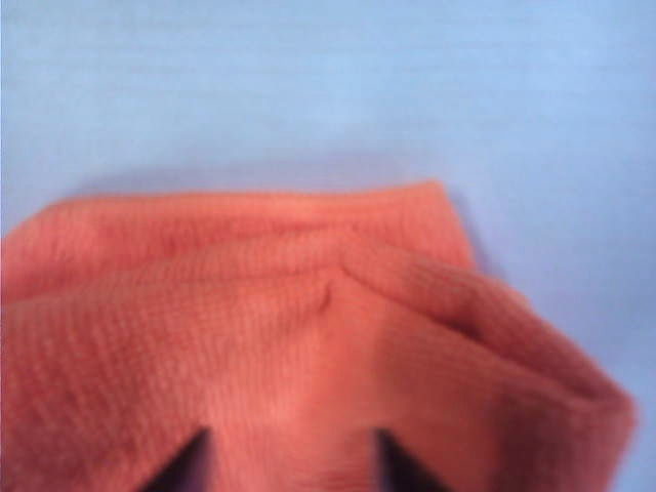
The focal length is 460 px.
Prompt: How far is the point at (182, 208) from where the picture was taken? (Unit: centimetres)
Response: 12 cm

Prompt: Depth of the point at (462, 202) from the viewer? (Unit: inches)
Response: 5 in

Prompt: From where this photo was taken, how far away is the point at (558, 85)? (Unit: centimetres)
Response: 12 cm

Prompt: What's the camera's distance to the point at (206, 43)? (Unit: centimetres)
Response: 12 cm

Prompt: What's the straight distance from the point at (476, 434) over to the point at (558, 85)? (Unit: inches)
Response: 4 in

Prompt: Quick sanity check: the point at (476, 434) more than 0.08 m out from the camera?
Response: Yes

